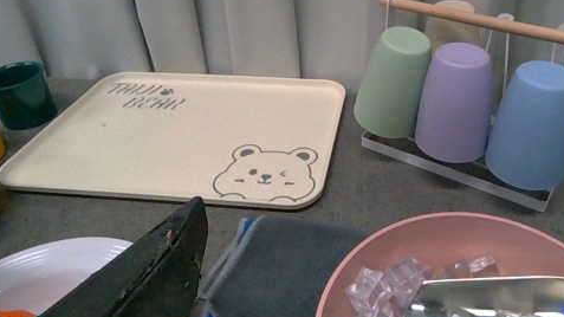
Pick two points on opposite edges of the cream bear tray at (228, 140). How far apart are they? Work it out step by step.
True span ≈ 38.9 cm
Edges: (46, 126), (333, 146)
Span in pixels = √((333 − 46)² + (146 − 126)²) = 288 px
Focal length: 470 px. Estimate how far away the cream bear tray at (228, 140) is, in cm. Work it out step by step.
Depth = focal length × true span ÷ span in pixels = 470 × 38.9 ÷ 288 = 63.5 cm
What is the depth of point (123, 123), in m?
0.645
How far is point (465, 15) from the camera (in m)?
0.523
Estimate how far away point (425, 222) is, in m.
0.352
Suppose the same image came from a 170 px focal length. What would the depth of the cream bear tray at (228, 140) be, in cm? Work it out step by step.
Depth = focal length × true span ÷ span in pixels = 170 × 38.9 ÷ 288 = 23.0 cm
